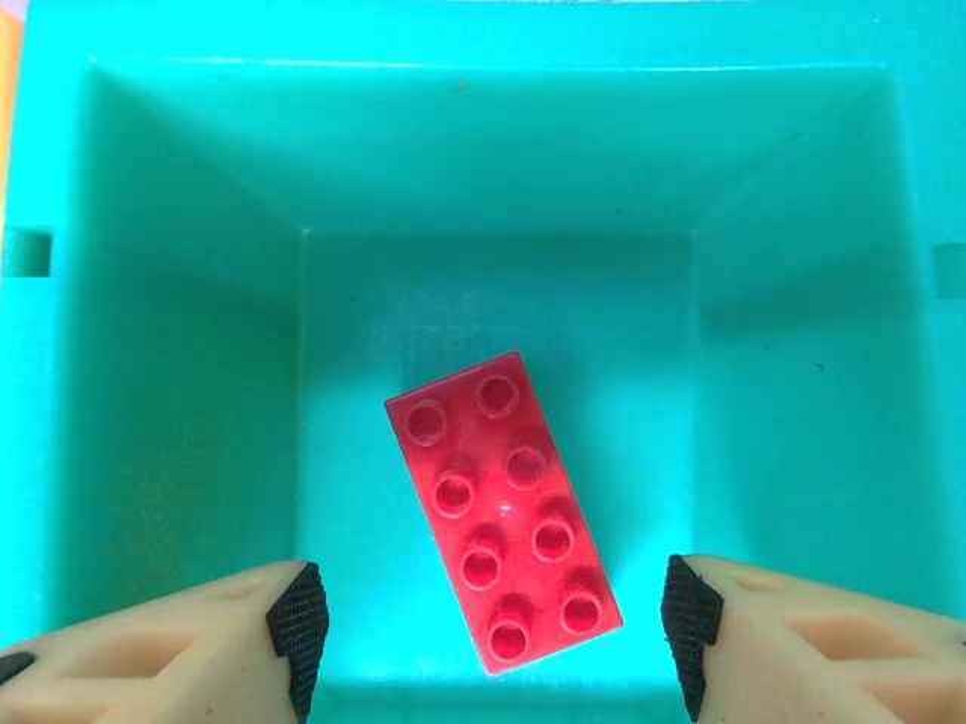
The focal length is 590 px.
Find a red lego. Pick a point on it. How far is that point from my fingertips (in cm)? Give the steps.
Where the fingertips would meet: pixel (494, 586), depth: about 9.3 cm
Red lego: pixel (521, 558), depth: about 12.9 cm
Forward = object depth - fingertip depth = 12.9 - 9.3 = 3.6 cm
Right of the fingertips: about 0.6 cm
Down from the fingertips: about 0.8 cm
Straight-line distance = sqrt(forward^2 + right^2 + down^2) = sqrt(3.6^2 + 0.6^2 + 0.8^2) = 3.7 cm
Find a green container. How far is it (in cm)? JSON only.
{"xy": [287, 211], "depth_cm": 14.6}
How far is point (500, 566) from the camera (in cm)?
12.7
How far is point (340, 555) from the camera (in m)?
0.16
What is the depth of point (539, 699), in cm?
15.4
